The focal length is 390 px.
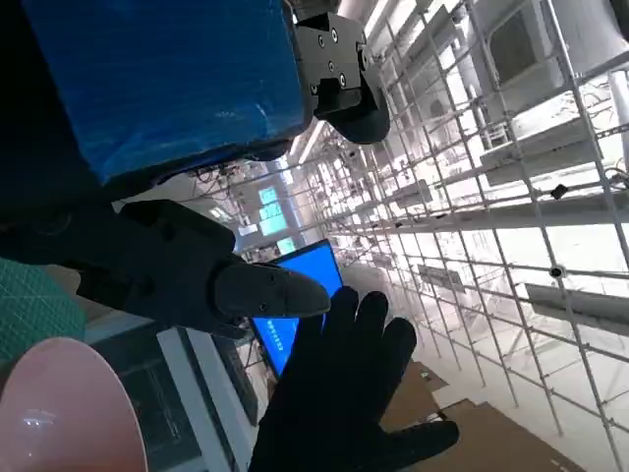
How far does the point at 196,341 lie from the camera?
3.411ft

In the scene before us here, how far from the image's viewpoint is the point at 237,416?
3.491ft

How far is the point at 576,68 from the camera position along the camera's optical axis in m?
2.409

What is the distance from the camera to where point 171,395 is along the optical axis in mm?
1216

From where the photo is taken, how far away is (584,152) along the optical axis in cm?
255.7

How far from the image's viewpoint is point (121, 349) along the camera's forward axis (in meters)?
1.191

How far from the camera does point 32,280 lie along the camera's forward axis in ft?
1.585

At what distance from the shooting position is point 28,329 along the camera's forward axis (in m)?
0.443

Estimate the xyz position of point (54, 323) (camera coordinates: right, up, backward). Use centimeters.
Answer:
(-34.0, -11.1, -50.2)

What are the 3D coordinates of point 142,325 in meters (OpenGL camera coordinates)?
(-0.532, -0.271, -1.192)

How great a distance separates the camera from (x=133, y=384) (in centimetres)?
120.4

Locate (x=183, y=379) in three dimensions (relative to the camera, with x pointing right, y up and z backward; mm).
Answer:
(-348, -376, -1027)
